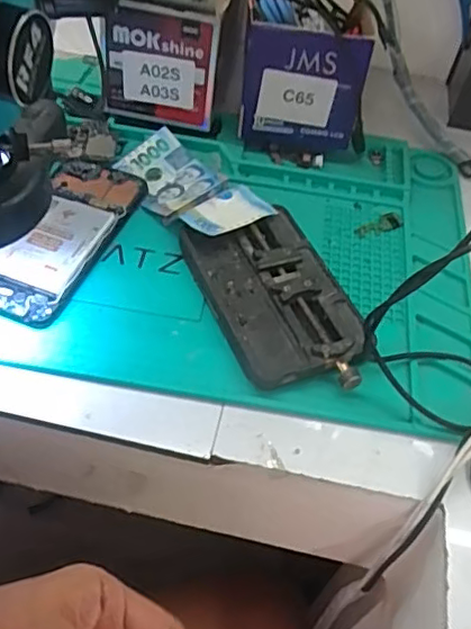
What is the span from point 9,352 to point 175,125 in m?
0.26

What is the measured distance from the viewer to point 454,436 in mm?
393

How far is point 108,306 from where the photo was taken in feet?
1.42

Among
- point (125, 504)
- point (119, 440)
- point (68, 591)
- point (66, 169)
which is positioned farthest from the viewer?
point (66, 169)

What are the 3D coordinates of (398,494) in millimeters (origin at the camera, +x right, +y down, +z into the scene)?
(95, 106, 369)

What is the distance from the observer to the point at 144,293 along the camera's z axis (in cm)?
44.6

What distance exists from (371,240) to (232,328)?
0.527 feet

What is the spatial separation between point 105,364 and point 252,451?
10.9 cm

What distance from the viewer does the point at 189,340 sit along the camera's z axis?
1.393ft

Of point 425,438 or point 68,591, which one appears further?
point 425,438

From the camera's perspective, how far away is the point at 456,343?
443 mm

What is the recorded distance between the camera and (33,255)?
0.44 meters

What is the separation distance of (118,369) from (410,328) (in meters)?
0.20

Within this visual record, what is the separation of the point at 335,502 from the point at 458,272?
0.20 m

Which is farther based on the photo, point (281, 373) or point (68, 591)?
point (281, 373)

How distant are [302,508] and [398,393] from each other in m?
0.10

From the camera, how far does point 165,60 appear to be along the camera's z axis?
51.1 cm

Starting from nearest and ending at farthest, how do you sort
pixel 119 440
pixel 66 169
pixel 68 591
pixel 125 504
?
pixel 68 591
pixel 119 440
pixel 125 504
pixel 66 169

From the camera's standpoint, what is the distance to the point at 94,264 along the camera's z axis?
452mm

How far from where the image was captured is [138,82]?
20.68 inches

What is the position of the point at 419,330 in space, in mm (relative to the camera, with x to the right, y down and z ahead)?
(130, 12, 449)

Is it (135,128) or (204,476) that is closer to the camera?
(204,476)

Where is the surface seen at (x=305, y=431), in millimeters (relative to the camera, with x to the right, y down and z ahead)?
(43, 72, 388)
